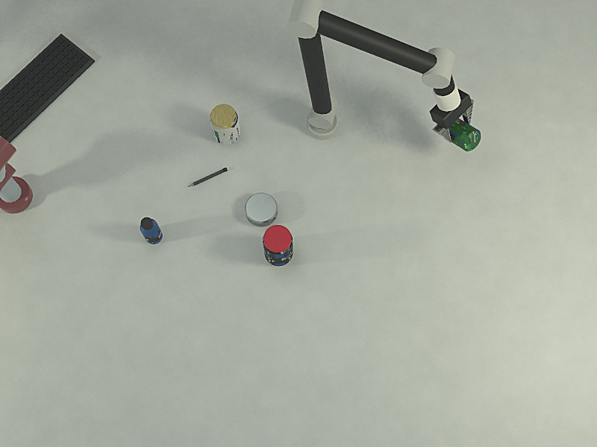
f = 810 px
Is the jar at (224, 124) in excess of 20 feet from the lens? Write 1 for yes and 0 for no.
0
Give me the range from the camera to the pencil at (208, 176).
It's about 7.0 feet away.
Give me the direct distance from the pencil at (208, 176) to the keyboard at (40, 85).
roughly 1.8 feet
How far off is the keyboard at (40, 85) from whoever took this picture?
Roughly 7.3 feet from the viewpoint.
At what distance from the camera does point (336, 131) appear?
7.1 feet or so.
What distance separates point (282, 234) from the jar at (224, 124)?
Somewhere around 1.1 feet.
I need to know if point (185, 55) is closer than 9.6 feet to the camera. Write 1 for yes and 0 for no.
1
